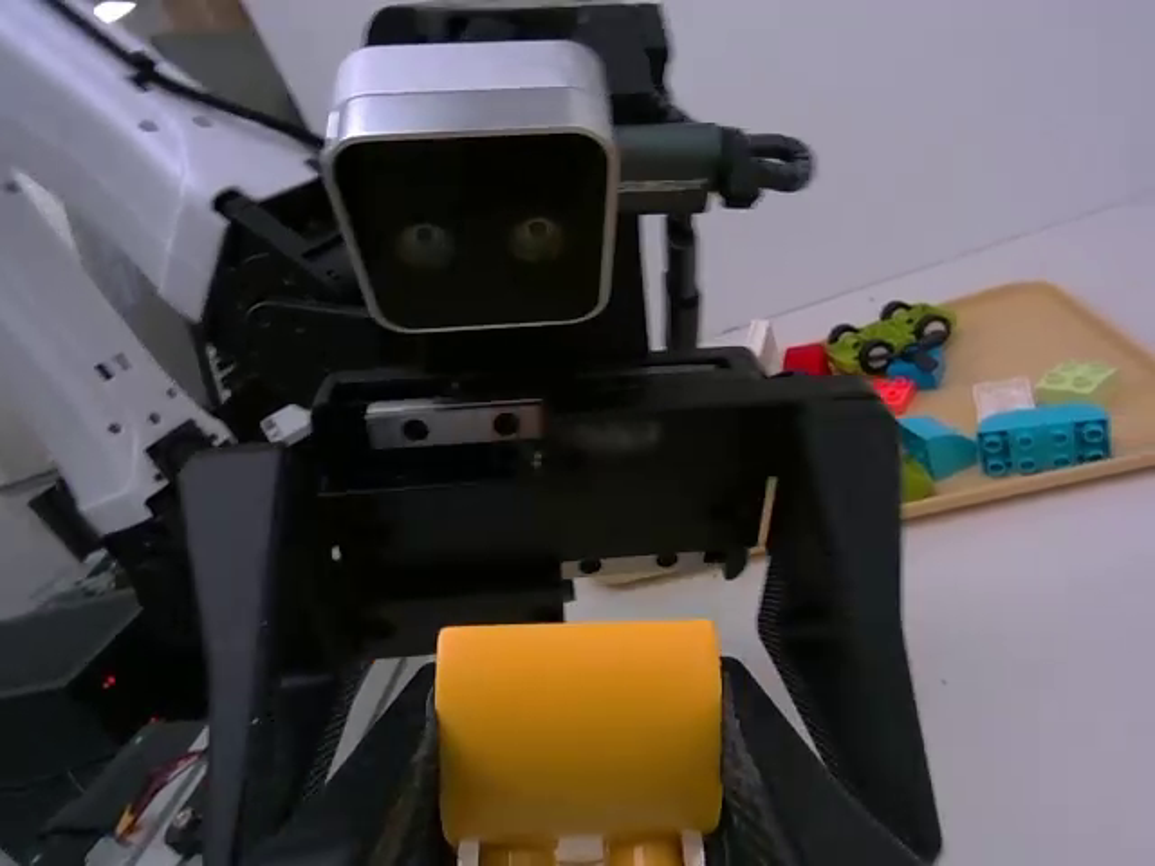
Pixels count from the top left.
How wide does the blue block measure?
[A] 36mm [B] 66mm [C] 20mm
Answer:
[A] 36mm
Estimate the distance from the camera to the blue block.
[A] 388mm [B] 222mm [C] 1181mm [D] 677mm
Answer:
[A] 388mm
